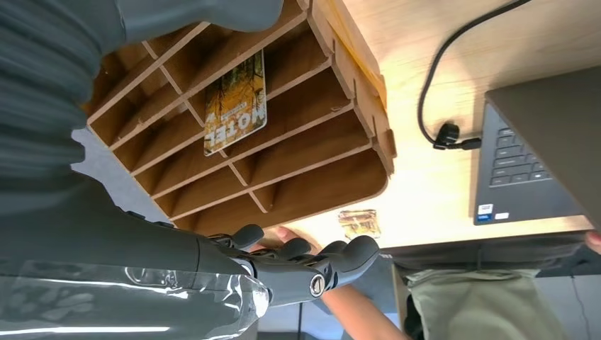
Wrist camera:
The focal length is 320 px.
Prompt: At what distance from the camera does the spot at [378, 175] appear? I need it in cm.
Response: 21.1 centimeters

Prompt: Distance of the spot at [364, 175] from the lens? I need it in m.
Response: 0.219 meters

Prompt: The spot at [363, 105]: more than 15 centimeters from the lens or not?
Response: yep

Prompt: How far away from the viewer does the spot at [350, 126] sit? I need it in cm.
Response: 20.8 centimeters

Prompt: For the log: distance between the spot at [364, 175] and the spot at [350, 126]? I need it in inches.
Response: 1.4 inches

